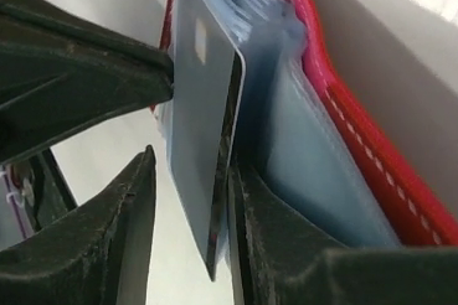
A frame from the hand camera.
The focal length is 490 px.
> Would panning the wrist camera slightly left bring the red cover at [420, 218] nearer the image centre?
no
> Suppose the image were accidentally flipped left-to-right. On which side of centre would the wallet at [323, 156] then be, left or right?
left
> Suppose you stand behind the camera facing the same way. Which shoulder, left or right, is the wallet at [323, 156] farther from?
left
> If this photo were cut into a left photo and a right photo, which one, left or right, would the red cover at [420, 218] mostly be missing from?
left
